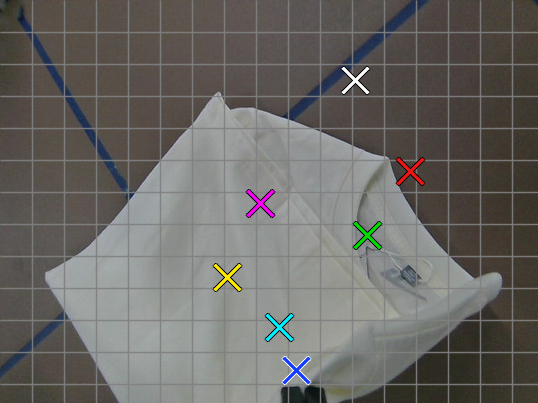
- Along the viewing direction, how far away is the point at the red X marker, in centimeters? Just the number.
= 32.4
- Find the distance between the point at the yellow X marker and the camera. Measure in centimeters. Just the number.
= 36.5
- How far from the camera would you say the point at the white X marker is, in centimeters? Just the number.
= 34.5
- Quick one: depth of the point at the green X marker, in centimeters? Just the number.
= 32.8
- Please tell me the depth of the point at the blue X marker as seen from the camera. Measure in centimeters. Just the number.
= 32.8
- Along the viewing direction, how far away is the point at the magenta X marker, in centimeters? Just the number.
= 35.8
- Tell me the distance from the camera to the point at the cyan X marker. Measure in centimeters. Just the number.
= 34.0
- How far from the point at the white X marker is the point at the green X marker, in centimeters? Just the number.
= 13.7
